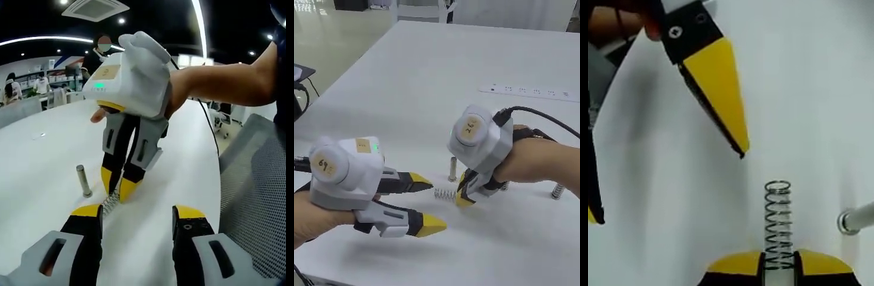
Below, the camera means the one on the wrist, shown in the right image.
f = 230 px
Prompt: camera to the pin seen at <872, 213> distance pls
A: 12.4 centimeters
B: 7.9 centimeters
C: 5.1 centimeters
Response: B

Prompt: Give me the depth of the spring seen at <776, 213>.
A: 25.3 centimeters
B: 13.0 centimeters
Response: B

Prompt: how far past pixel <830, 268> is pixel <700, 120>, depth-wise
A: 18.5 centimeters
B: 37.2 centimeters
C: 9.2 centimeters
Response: C

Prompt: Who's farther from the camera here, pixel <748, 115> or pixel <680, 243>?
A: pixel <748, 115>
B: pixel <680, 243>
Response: A

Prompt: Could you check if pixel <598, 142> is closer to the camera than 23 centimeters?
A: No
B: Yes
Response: B

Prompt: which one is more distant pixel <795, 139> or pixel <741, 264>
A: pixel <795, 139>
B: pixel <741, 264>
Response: A

